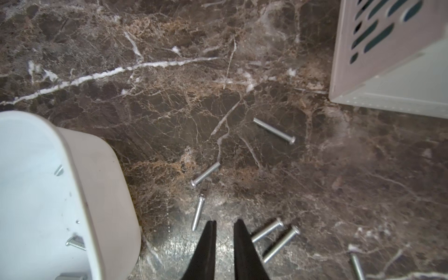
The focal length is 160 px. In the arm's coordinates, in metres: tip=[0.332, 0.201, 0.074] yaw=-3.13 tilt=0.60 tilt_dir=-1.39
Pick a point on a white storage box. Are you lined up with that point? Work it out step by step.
White storage box: at (36, 194)
Going straight down, the gripper lands at: (230, 203)
Error right in the image ≈ -0.214 m
Error up in the image ≈ 0.002 m
Image right, in the arm's axes = (cos(yaw), sin(yaw)) = (cos(-3.13), sin(-3.13)) = (-1.000, -0.012)
Image up, in the arm's axes = (-sin(yaw), cos(yaw)) = (0.012, -1.000)
Move = error right * image right + error up * image up = -0.214 * (-1.000, -0.012) + 0.002 * (0.012, -1.000) = (0.214, 0.001) m
Goal = tip + move = (0.332, 0.201) + (0.214, 0.001) = (0.546, 0.202) m
Distance to move = sqrt(0.214^2 + 0.001^2) = 0.214 m
Lined up (within 0.02 m)? 0.214 >= 0.02, so no
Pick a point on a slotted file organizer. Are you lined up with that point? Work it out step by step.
Slotted file organizer: at (387, 85)
Going straight down, the gripper lands at: (230, 203)
Error right in the image ≈ 0.111 m
Error up in the image ≈ 0.088 m
Image right, in the arm's axes = (cos(yaw), sin(yaw)) = (cos(-3.13), sin(-3.13)) = (-1.000, -0.012)
Image up, in the arm's axes = (-sin(yaw), cos(yaw)) = (0.012, -1.000)
Move = error right * image right + error up * image up = 0.111 * (-1.000, -0.012) + 0.088 * (0.012, -1.000) = (-0.110, -0.089) m
Goal = tip + move = (0.332, 0.201) + (-0.110, -0.089) = (0.222, 0.112) m
Distance to move = sqrt((-0.110)^2 + (-0.089)^2) = 0.141 m
Lined up (within 0.02 m)? 0.141 >= 0.02, so no
